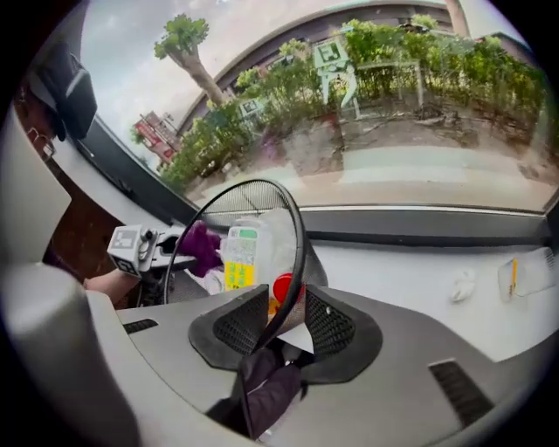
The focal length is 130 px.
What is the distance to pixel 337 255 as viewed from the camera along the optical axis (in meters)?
0.352

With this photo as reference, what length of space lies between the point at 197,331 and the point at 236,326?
0.096 feet

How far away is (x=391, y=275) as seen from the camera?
25.0cm

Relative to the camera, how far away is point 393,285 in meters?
0.236

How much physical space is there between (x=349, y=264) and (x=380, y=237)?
0.348 feet

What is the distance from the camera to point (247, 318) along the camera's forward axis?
0.078 meters

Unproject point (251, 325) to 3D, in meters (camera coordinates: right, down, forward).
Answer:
(-0.022, 0.074, 0.081)

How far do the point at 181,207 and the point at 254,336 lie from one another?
0.770 metres

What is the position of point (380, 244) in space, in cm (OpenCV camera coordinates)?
(25.6, 5.2, 29.9)

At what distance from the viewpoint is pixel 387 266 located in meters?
0.265

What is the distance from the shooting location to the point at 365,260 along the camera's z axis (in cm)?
30.3

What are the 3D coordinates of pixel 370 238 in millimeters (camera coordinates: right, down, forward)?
(223, 37, 299)

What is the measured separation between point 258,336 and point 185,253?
22.5 cm

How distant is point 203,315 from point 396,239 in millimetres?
374

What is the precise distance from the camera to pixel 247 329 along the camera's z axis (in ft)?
0.251

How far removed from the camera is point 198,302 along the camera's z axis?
0.067 m

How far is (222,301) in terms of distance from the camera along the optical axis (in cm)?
7.3
